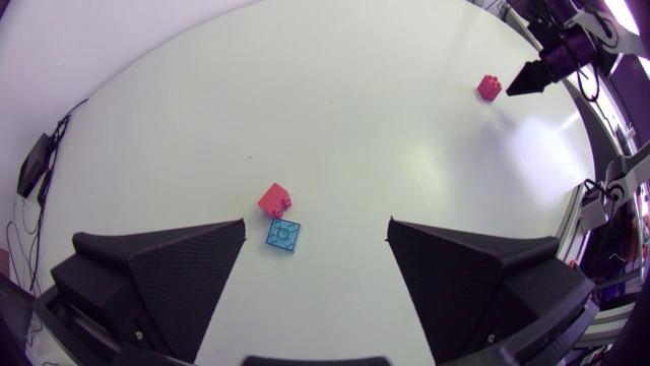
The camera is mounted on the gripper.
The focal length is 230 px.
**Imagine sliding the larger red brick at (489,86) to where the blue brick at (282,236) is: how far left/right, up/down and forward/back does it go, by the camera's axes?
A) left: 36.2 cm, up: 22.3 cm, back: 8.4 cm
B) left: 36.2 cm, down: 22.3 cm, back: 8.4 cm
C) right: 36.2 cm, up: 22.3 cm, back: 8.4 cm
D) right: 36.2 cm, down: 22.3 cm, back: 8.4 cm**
B

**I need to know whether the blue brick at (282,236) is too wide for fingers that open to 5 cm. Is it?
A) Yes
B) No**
B

